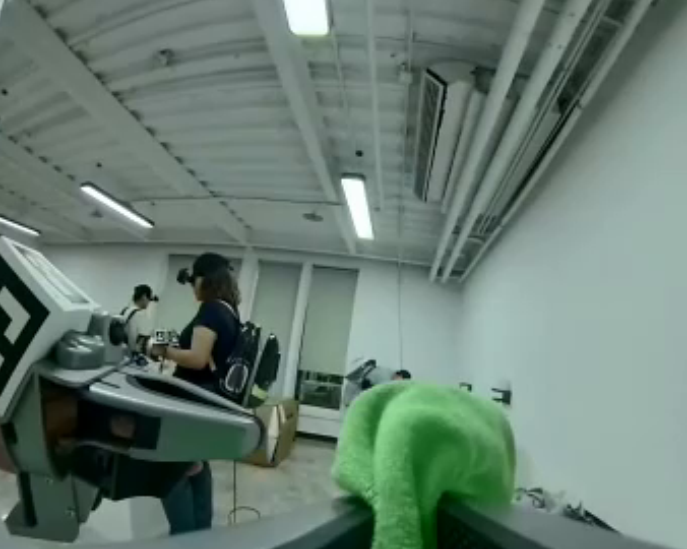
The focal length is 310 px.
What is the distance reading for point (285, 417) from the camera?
3135 millimetres

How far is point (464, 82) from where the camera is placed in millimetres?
1506

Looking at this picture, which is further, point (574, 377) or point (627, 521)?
point (574, 377)

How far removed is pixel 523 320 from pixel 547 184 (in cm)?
91.5

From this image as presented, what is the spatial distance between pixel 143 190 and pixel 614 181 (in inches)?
183.49

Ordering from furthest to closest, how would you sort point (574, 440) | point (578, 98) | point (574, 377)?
point (578, 98) > point (574, 377) > point (574, 440)

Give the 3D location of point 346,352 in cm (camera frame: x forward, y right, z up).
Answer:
(419.9, 2.3, -107.5)

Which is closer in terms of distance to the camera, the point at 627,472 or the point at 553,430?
the point at 627,472

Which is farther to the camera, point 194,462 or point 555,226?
point 555,226

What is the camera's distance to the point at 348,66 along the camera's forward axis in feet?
6.119

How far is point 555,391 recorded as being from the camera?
3.809 ft

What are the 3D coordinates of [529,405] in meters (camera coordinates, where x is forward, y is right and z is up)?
(1.423, 1.048, -0.724)

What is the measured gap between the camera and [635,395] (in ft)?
2.083

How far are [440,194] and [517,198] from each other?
0.692m

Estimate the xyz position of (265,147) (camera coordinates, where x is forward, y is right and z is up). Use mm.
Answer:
(2830, -722, 1152)

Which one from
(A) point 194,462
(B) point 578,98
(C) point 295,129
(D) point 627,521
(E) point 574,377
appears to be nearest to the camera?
(A) point 194,462

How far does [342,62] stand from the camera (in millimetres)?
1844

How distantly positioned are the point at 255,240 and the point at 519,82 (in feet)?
13.126

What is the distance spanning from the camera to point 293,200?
3490 millimetres

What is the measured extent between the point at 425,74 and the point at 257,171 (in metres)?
2.094

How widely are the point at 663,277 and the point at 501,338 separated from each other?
65.46 inches

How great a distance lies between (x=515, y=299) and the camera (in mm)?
2012

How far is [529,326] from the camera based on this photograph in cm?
165.5
